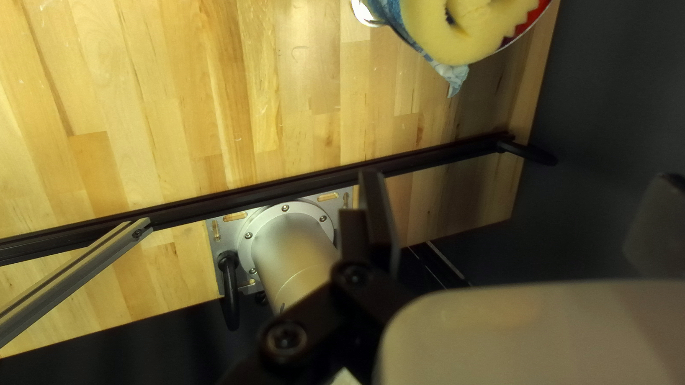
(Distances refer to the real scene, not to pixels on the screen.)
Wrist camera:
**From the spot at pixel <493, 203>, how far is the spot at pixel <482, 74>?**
About 216mm.

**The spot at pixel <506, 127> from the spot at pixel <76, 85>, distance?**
That's roughly 526mm.

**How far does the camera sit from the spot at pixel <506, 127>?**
I'd say 632mm.

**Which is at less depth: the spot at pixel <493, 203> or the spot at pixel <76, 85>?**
The spot at pixel <76, 85> is nearer the lens.

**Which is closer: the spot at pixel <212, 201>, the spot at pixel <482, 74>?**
The closer one is the spot at pixel <212, 201>.

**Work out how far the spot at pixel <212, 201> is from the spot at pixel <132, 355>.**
Estimated: 427mm.

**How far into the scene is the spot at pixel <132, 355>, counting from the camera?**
Maybe 743mm.

